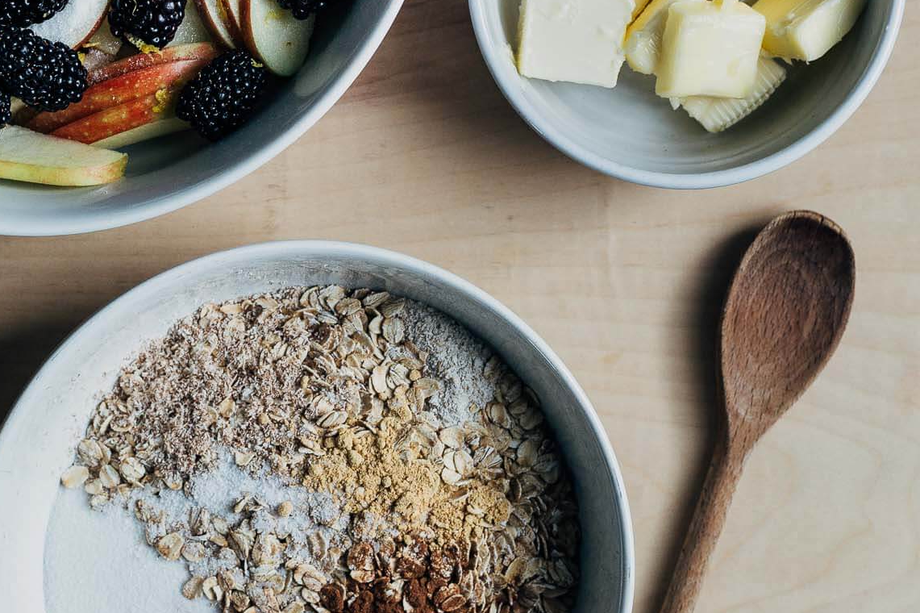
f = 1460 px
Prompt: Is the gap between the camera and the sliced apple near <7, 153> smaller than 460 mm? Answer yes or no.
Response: yes

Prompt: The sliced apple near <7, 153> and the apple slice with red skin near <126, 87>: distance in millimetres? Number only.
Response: 34

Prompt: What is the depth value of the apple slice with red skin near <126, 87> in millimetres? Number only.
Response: 366

